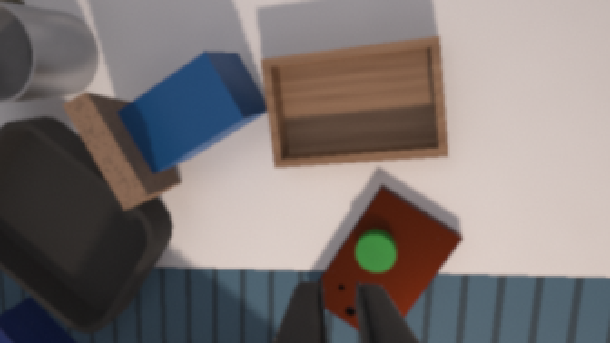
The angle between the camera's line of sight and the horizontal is 71 deg.
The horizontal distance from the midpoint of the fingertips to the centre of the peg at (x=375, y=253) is 3.3 inches.
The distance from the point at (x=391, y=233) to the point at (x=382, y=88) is 4.1 inches.
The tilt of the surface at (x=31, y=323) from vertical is 0 deg.
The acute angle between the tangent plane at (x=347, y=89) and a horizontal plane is 0 deg.
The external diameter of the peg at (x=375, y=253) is 1.1 inches.
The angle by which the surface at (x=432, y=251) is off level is 0 deg.
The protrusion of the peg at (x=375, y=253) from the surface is 0.4 inches.
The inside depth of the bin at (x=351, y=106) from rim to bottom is 0.8 inches.
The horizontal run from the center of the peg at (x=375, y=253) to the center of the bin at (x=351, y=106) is 4.1 inches.
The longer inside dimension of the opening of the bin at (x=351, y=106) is 4.2 inches.
